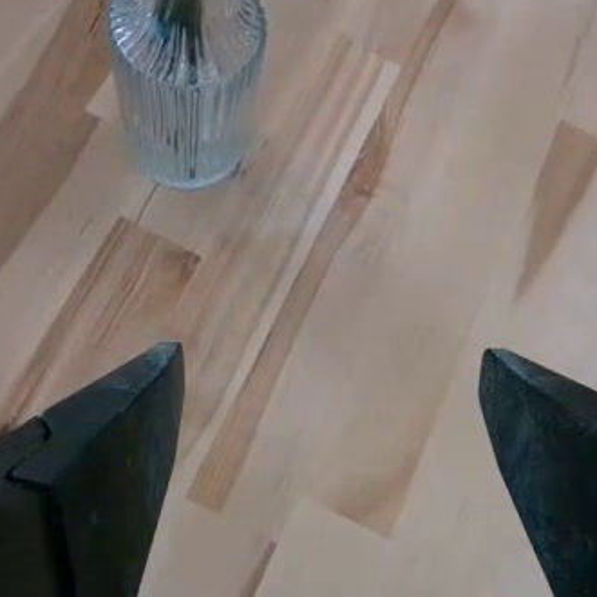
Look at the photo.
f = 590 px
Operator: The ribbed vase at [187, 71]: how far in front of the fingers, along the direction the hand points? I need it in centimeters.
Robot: 12.6 centimeters.
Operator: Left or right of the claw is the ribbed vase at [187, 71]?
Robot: Left.
